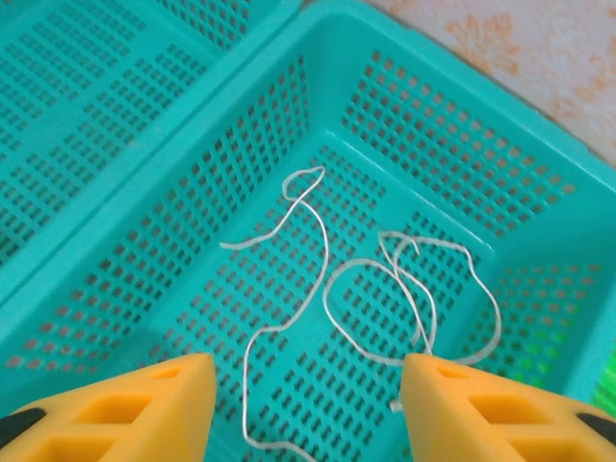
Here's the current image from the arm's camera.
less depth (the surface at [544, 215] vs the surface at [126, 190]) = The surface at [126, 190]
the surface at [512, 166] z-depth = 26cm
the surface at [306, 185] depth (from camera) = 32cm
the surface at [614, 218] camera range = 24cm
